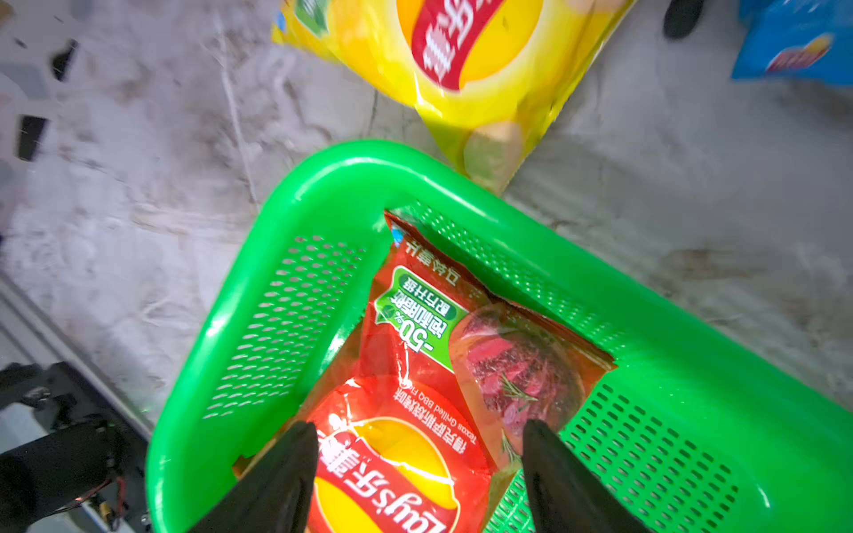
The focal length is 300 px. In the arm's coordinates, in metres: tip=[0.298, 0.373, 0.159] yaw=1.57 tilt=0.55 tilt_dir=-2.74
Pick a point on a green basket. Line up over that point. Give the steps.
Green basket: at (715, 445)
Where the gripper would land: (450, 371)
Offset right in the image ≈ 0.160 m
Offset up in the image ≈ -0.051 m
Image right, in the arm's axes = (cos(yaw), sin(yaw)) = (cos(1.57), sin(1.57)) = (0.001, 1.000)
Image up, in the arm's axes = (-sin(yaw), cos(yaw)) = (-1.000, 0.001)
Move = offset right * image right + offset up * image up = 0.160 * (0.001, 1.000) + (-0.051) * (-1.000, 0.001) = (0.051, 0.160) m
New position = tip + move = (0.298, 0.373) + (0.051, 0.160) = (0.349, 0.533) m
Length of the move = sqrt(0.051^2 + 0.160^2) = 0.168 m
Lined up already (within 0.02 m)? 0.168 >= 0.02, so no
